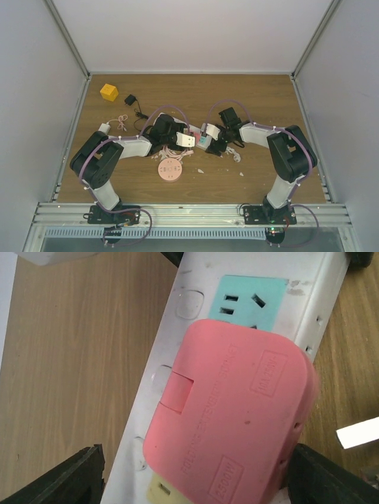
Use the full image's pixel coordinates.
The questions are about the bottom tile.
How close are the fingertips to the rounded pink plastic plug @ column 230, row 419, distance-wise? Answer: 2.2 centimetres.
